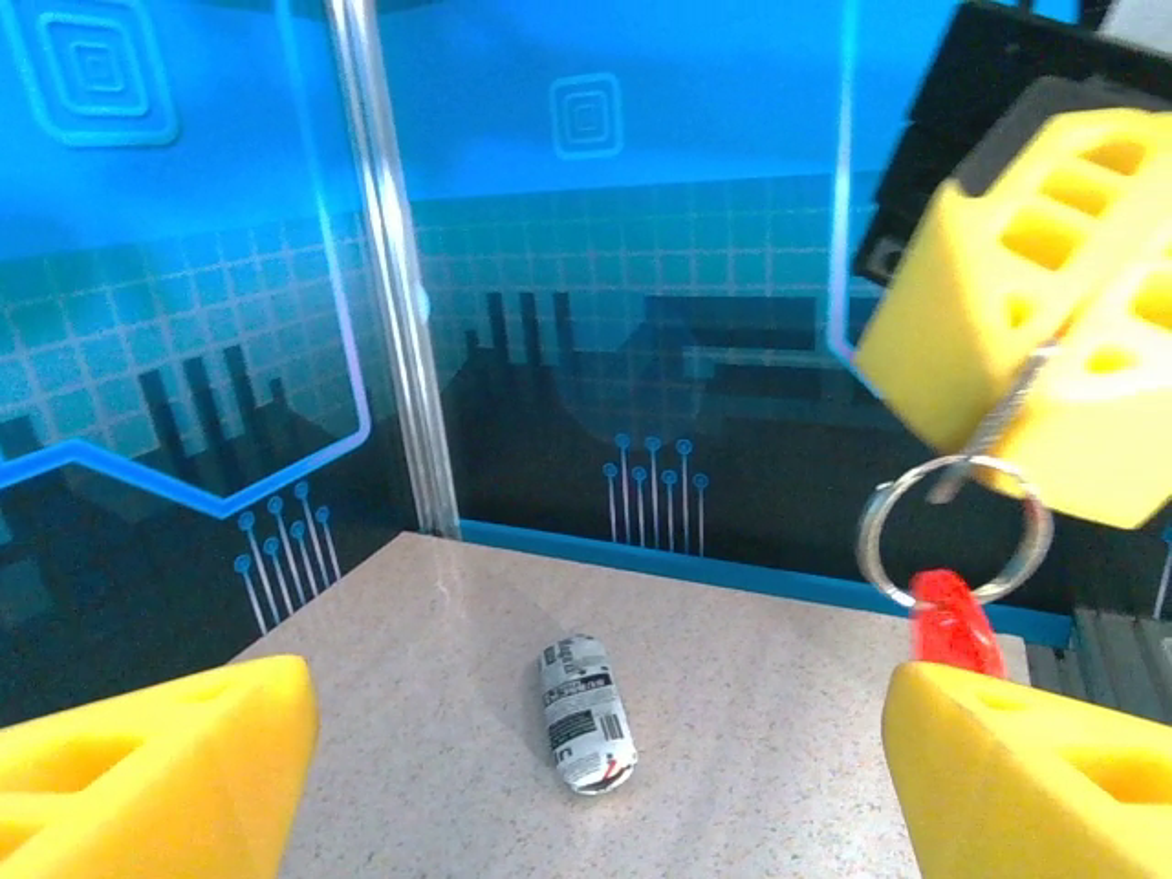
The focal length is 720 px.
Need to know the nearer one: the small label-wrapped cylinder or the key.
key
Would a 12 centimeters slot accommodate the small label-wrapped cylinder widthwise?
yes
